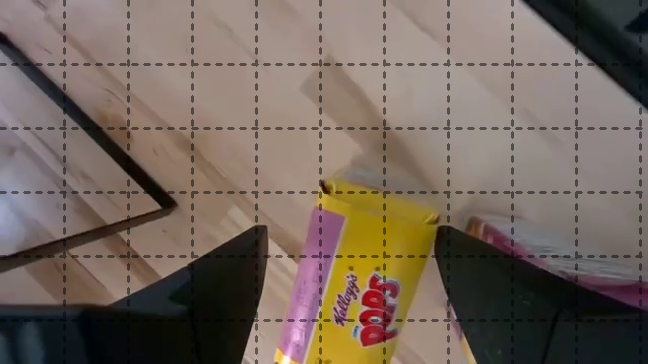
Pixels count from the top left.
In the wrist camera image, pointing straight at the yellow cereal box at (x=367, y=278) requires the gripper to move down.
